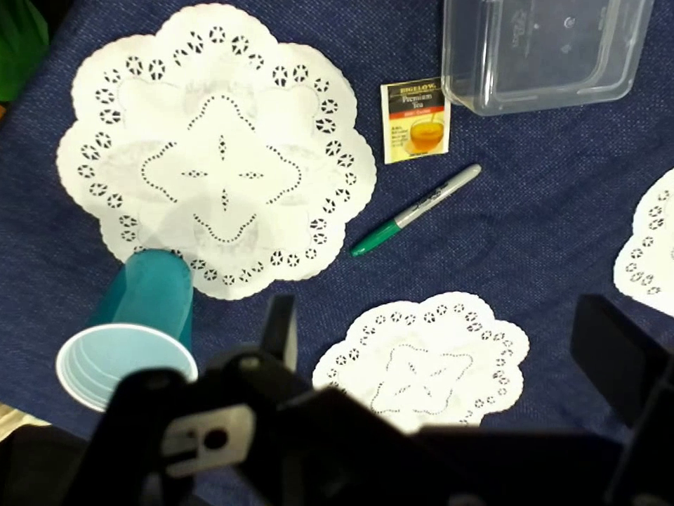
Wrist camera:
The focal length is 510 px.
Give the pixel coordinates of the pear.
I don't see any pear in this image.

depth of the tea packet
Roughly is fine.
412mm

What's the depth of the teal cup in this frame? Roughly is fine.
367mm

Looking at this photo, what's the depth of pixel (21, 433)? Roughly is fine.
825mm

